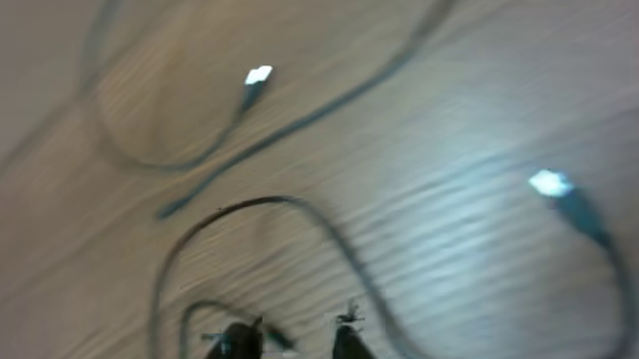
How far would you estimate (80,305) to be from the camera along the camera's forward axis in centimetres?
44.9

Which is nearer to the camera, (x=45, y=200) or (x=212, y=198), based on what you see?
(x=212, y=198)

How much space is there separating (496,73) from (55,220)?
1.588 ft

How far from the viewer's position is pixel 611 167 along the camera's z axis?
237 millimetres

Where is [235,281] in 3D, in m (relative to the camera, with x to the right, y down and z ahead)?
(-0.072, 0.087, 0.351)

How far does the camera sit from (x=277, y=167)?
0.336 m

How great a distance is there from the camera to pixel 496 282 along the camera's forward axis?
0.856 feet

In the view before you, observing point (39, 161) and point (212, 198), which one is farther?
point (39, 161)

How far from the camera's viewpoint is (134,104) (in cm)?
41.6

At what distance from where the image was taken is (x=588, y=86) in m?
0.243

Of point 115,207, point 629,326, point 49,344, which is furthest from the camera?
point 49,344

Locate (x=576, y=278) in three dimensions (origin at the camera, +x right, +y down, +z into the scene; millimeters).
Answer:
(147, 57, 242)

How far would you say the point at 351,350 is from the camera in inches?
3.03

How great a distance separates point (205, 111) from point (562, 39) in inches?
10.77

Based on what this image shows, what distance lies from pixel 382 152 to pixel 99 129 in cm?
31.8

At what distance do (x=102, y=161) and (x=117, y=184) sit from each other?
0.117 ft

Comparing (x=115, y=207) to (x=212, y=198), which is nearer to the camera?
(x=212, y=198)

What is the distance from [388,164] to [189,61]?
0.700 ft

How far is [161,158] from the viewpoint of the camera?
1.298 ft

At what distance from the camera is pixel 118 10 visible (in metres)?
0.379

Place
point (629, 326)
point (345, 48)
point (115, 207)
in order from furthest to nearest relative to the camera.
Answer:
point (115, 207) > point (345, 48) > point (629, 326)

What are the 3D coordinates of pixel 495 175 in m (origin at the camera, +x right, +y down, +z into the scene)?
(0.109, -0.002, 0.263)

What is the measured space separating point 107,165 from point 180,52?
14.9 centimetres
